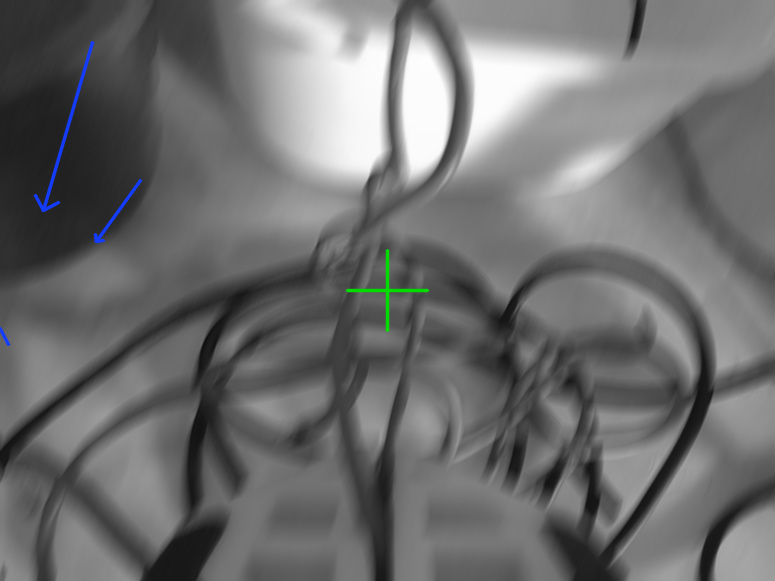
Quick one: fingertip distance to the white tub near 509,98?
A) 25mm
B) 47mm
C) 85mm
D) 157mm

C

